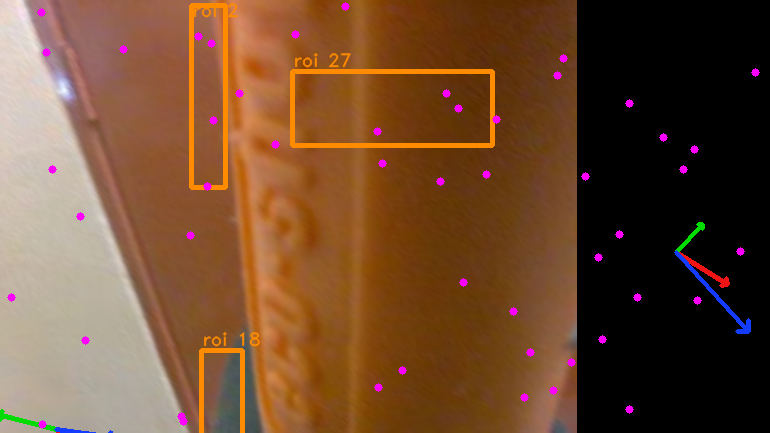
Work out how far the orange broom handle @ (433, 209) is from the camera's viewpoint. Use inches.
1.9 inches
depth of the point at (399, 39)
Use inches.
1.7 inches
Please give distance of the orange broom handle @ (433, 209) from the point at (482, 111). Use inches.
0.4 inches
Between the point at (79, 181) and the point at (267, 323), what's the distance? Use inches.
28.8 inches
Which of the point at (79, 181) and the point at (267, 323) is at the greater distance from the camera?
the point at (79, 181)
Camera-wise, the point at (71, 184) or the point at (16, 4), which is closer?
the point at (16, 4)
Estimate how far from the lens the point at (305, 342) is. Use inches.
2.4 inches
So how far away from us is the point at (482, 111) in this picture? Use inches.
1.7 inches
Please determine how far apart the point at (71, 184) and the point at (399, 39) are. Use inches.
30.2 inches
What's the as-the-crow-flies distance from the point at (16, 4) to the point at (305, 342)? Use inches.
28.4 inches
